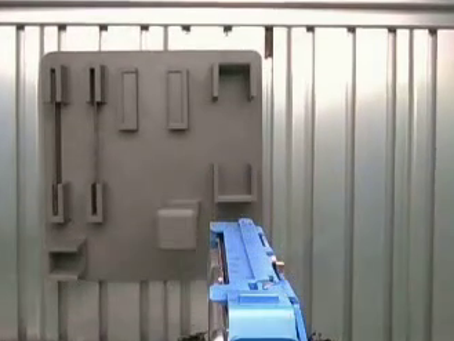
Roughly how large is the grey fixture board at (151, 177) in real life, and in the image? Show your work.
Physical size ≈ 21.4 cm
Opposite edges: (151, 53), (151, 279)
Size in pixels = 279 - 53 = 226 px
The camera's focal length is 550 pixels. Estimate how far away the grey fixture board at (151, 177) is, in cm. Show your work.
Distance from the camera = focal length × physical size / size in pixels = 550 × 21.4 / 226 = 52.1 cm
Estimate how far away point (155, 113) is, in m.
0.512
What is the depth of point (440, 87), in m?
0.527
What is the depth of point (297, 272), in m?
0.528
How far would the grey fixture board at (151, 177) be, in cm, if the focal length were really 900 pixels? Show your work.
Distance from the camera = focal length × physical size / size in pixels = 900 × 21.4 / 226 = 85.2 cm
